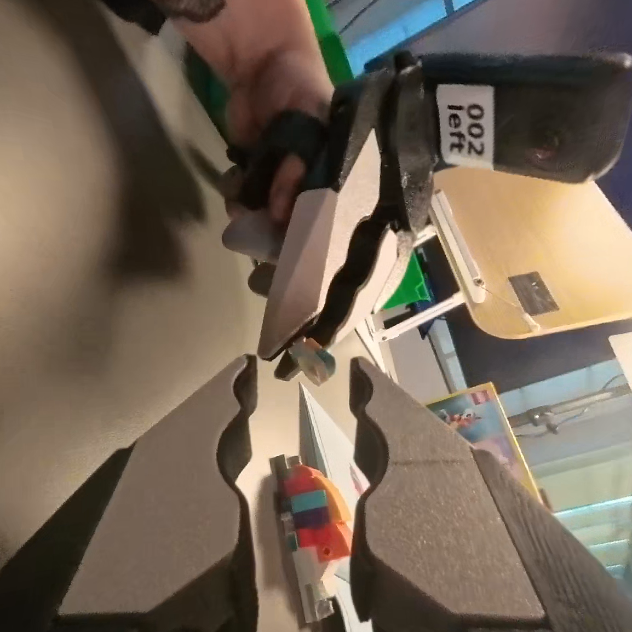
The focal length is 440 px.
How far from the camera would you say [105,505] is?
0.075m

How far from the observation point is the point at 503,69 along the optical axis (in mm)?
213

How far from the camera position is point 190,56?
1.196ft

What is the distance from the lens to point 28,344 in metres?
0.116

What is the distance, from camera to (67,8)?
0.219m

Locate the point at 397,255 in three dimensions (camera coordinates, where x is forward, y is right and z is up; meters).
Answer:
(0.235, 0.040, 0.027)

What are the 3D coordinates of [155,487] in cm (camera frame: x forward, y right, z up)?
(7.9, -3.1, -3.3)

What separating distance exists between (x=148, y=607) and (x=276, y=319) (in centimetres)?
11.0

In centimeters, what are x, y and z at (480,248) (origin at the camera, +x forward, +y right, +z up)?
(65.7, 22.9, 8.4)

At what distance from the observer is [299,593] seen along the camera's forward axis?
18.7 centimetres

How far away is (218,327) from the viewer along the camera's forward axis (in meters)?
0.224

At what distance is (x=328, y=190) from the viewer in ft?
0.560

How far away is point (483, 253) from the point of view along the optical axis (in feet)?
2.132
